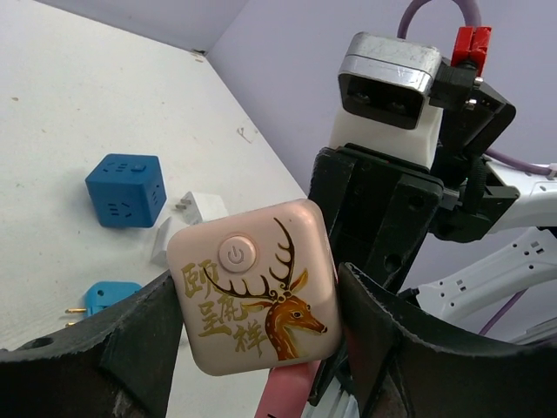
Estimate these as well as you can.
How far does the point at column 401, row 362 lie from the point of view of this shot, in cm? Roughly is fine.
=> It's about 7 cm away.
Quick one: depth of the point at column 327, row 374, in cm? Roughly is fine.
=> About 17 cm from the camera.
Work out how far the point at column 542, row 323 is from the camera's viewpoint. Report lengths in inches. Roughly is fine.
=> Somewhere near 28 in.
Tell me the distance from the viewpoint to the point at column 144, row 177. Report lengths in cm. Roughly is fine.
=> Its depth is about 35 cm.
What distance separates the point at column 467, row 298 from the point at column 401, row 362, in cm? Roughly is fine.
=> About 47 cm, straight-line.
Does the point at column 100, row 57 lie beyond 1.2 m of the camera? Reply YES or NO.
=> NO.
